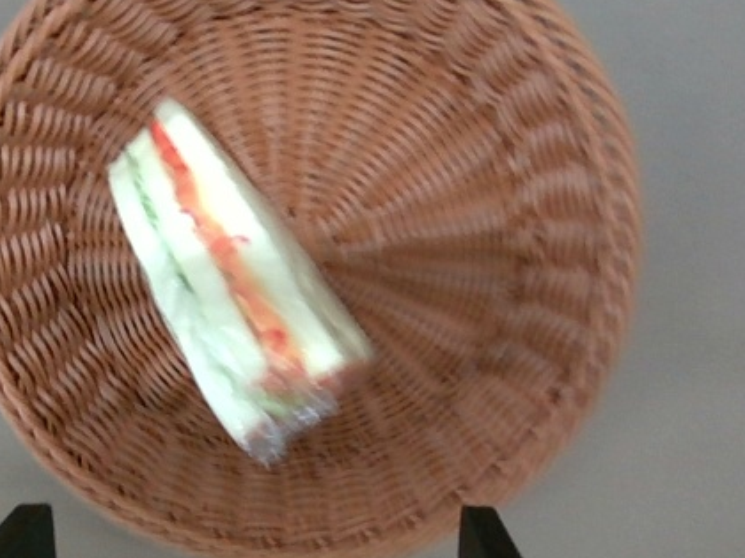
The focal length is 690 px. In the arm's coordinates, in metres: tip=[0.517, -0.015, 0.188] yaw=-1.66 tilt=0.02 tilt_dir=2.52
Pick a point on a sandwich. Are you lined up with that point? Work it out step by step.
Sandwich: pixel (233, 279)
Going straight down, the gripper lands at: (277, 421)
Gap right in the picture ~ -0.017 m
Gap up in the picture ~ 0.043 m
Picture right, in the arm's axes = (cos(yaw), sin(yaw)) = (cos(-1.66), sin(-1.66)) = (-0.089, -0.996)
Picture up, in the arm's axes = (-sin(yaw), cos(yaw)) = (0.996, -0.089)
Move = gap right * picture right + gap up * picture up = -0.017 * (-0.089, -0.996) + 0.043 * (0.996, -0.089) = (0.044, 0.013) m
New position = tip + move = (0.517, -0.015) + (0.044, 0.013) = (0.561, -0.002) m
Length of the move = sqrt(0.044**2 + 0.013**2) = 0.046 m
Lined up (within 0.02 m)? 0.046 >= 0.02, so no
